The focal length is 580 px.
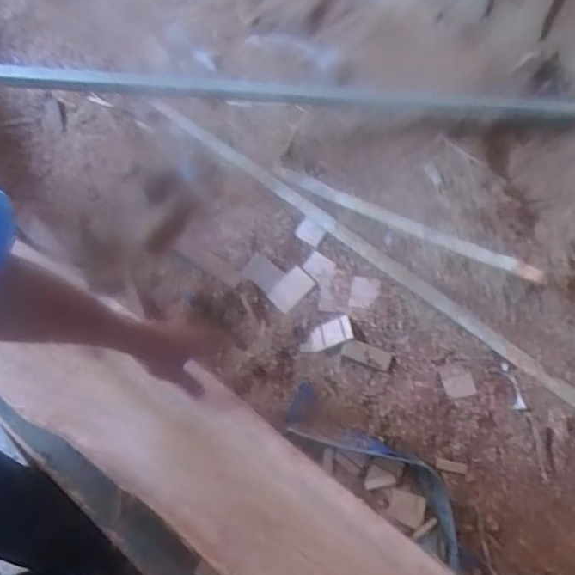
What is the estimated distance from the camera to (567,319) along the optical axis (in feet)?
4.448

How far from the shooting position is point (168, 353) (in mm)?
740

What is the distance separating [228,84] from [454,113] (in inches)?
29.41

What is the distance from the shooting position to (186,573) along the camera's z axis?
0.708m

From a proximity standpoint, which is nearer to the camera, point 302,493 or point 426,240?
point 302,493

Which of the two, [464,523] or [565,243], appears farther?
[565,243]

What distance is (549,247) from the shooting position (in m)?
1.469

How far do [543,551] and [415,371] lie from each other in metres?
0.451

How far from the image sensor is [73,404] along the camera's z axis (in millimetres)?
778

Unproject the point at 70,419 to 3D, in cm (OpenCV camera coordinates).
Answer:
(-28.7, 17.6, 76.7)

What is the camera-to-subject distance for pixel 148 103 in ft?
5.588

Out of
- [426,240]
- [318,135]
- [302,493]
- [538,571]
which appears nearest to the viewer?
[302,493]

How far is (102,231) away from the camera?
153.0cm

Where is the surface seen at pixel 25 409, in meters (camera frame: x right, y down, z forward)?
(-0.350, 0.163, 0.773)

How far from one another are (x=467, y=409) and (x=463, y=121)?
0.999 m

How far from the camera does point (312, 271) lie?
146.6cm

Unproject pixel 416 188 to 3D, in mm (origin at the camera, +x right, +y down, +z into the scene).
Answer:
(342, -262, 1530)

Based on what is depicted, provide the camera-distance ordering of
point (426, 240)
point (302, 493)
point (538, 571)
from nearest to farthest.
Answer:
point (302, 493) < point (538, 571) < point (426, 240)

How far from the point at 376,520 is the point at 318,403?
0.639 meters

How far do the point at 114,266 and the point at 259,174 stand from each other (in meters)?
0.468

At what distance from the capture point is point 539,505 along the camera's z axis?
122.6 cm

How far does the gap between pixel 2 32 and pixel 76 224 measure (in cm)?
82.3

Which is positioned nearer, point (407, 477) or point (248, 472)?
point (248, 472)
